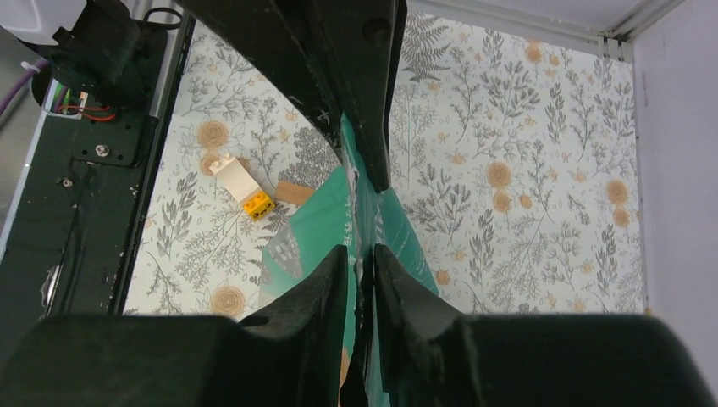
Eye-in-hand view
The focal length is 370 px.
Question: What's the difference between how far the surface at <486, 259> is and how far the surface at <151, 233> is from the camera (mm)? A rough figure will do.
Answer: approx. 69 mm

Question: What's the difference between how far the surface at <589, 224> is and how far the surface at <208, 236> is from the camera (mm)? A rough figure will do.
Answer: approx. 99 mm

Question: From where this photo was taken, how far away is the surface at <684, 328> (mm)? A rough figure will do.
Answer: approx. 504 mm

Question: At what distance from the camera does the surface at <157, 140> appear (mm)? A rough figure will do.
Answer: approx. 467 mm

Question: At what distance from the camera does the surface at <450, 214> appear (mm)? A rough figure will do.
Answer: approx. 514 mm

Question: Between the surface at <157, 140> and the surface at <450, 214>, what's the distance (mm)? A rough figure will do.
Answer: approx. 401 mm

Question: I'd like to know the distance between the surface at <684, 328> and the surface at <151, 233>. Measure in mm. A rough figure will do.
Answer: approx. 720 mm

Question: Give me the direct distance from the surface at <208, 236> to the surface at <589, 224>. Measure in mm. A rough figure will do.
Answer: approx. 545 mm

